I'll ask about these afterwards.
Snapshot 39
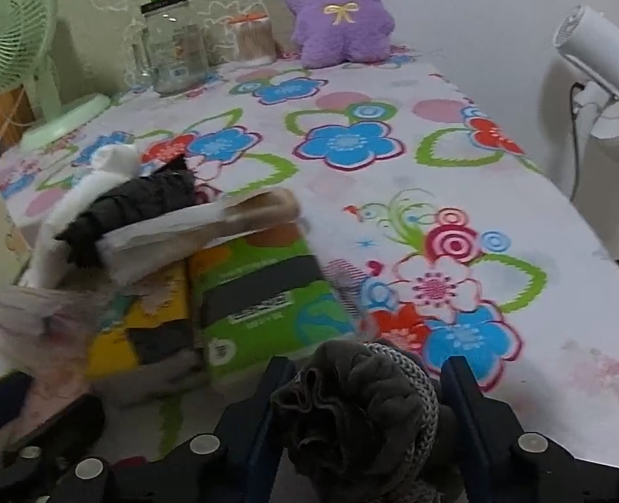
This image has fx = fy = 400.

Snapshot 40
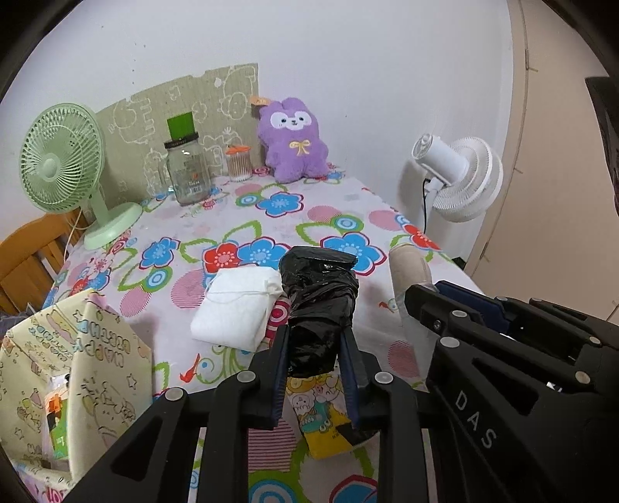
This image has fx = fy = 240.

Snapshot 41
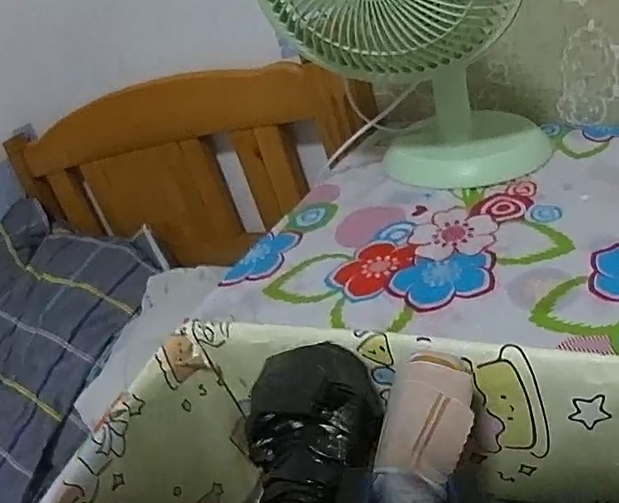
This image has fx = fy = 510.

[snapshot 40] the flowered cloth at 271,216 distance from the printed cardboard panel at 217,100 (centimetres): 35
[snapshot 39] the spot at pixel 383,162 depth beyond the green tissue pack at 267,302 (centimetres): 12
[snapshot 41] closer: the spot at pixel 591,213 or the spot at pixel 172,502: spot at pixel 172,502
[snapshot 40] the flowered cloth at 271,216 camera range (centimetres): 37
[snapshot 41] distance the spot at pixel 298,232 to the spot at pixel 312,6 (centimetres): 20
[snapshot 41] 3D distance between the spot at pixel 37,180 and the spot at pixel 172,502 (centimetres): 118
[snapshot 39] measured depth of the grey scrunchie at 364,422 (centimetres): 8
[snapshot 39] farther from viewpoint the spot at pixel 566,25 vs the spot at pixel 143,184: spot at pixel 566,25
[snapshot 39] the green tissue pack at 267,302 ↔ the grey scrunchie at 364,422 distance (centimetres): 7
